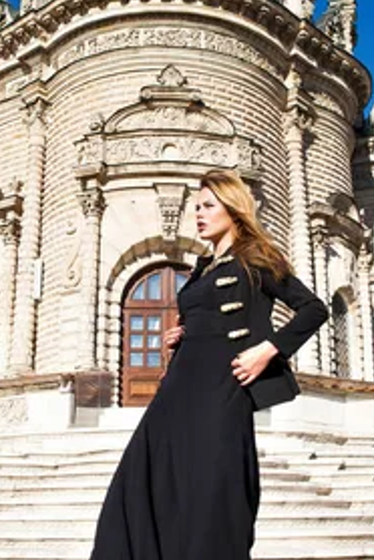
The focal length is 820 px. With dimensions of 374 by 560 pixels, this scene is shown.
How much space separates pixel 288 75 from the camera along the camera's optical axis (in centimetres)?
2390

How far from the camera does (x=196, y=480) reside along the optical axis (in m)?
3.99

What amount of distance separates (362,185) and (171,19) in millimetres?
11559

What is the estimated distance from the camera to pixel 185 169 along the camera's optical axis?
2008 centimetres

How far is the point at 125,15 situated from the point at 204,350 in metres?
19.2

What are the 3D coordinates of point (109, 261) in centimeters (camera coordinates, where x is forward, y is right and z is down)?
(2021, -190, -46)

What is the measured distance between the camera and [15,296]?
22.7 metres

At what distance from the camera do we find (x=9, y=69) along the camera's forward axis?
25.2 meters

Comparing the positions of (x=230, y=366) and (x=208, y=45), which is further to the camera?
(x=208, y=45)

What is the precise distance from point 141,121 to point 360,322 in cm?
916

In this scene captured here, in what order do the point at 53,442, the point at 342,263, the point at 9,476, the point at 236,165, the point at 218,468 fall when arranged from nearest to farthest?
the point at 218,468, the point at 9,476, the point at 53,442, the point at 236,165, the point at 342,263

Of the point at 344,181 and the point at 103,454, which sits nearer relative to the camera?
the point at 103,454

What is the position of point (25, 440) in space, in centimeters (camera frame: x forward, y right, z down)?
(1706, -331, 327)

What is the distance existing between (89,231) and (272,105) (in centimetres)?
675

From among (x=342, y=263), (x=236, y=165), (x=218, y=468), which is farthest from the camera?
(x=342, y=263)

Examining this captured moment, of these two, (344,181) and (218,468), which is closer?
(218,468)

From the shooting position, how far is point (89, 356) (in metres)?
19.5

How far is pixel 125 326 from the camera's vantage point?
20185 millimetres

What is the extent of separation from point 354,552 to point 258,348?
7.14 metres

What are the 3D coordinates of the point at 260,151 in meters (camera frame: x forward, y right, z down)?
(21.36, 1.93, -3.39)

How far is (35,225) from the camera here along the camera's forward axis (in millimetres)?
22224

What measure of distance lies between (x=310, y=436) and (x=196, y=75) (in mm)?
9923

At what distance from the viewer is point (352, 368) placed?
79.6 ft
